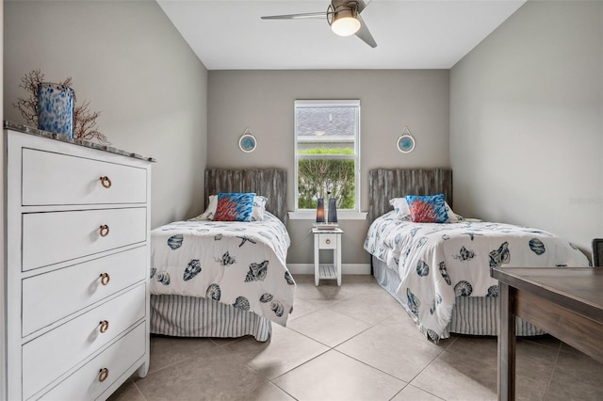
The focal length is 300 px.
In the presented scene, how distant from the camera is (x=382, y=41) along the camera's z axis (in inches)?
123

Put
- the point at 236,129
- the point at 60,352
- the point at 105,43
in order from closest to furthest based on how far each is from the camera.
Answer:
the point at 60,352 < the point at 105,43 < the point at 236,129

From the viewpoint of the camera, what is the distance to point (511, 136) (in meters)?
2.77

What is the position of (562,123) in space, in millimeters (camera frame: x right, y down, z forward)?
(1957, -575, 2221)

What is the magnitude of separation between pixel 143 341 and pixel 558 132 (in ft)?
10.3

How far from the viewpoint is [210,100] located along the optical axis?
3832mm

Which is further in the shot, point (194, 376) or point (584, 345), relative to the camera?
point (194, 376)

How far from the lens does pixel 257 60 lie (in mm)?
3551

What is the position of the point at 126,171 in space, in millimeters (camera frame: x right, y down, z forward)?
(-827, -136, 1403)

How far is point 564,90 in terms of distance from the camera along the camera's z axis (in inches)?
86.3

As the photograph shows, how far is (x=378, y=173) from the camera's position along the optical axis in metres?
3.77

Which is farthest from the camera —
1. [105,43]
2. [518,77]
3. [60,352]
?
[518,77]

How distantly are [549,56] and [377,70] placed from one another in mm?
1860

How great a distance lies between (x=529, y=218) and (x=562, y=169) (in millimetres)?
511

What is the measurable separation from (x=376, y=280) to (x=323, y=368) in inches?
77.7

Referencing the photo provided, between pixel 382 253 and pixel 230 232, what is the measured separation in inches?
65.8

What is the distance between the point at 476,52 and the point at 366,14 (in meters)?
1.46

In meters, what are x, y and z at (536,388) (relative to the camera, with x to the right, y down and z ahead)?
(1.19, 0.95, 1.50)

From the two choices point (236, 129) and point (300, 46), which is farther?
point (236, 129)

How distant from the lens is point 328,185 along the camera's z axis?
154 inches

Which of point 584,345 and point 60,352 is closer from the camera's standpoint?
point 584,345

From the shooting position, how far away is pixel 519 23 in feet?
8.61

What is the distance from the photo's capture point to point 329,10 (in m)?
2.21
